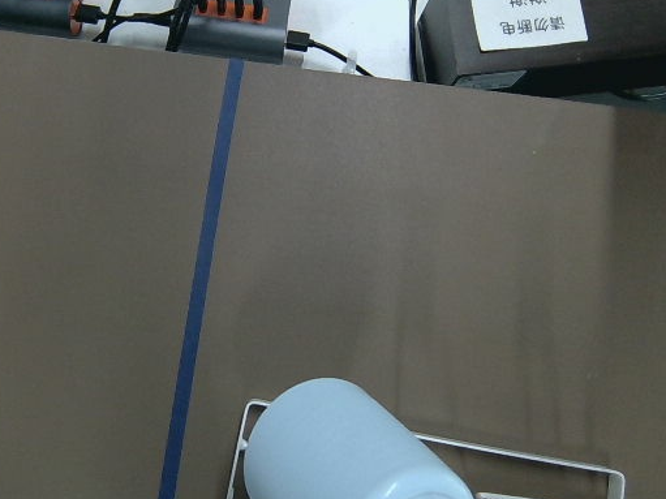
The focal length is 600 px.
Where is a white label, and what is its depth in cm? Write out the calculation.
Location: (521, 14)
Edge pixels: (475, 21), (581, 8)
Span in the image = sqrt((581 - 475)**2 + (21 - 8)**2) = 107 px
True span ~ 8.0 cm
Depth = focal length * true span / span in the image = 600 * 8.0 / 107 = 44.9 cm
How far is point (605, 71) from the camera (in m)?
0.451
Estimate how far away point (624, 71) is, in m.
0.454
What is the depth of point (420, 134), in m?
0.395
